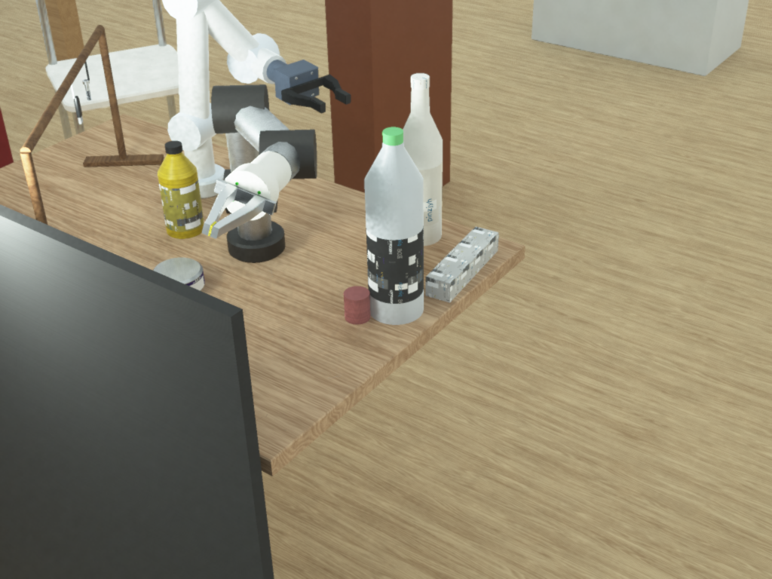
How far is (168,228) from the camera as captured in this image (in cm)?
185.4

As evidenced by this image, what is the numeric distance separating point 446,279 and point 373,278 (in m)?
0.134

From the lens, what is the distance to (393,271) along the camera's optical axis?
1560mm

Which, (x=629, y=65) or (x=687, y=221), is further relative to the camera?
(x=629, y=65)

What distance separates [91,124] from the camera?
4188 mm

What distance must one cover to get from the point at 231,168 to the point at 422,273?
37.6 centimetres

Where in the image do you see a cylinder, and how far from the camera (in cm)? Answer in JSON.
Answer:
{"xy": [356, 304], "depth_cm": 159.7}

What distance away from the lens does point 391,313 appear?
160.3cm

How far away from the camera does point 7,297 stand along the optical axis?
1.490 metres

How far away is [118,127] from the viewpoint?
206.9cm

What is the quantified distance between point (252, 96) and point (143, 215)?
43.2 cm

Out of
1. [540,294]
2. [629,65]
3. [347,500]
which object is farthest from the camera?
[629,65]

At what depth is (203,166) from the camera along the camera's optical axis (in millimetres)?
1963

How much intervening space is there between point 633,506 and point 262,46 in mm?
1305

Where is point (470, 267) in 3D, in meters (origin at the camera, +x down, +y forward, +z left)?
(-0.037, 1.703, -0.141)

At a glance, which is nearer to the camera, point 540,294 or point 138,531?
point 138,531

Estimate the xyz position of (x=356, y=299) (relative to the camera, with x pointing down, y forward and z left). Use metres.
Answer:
(0.016, 1.593, 0.045)

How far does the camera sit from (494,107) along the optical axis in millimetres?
4246
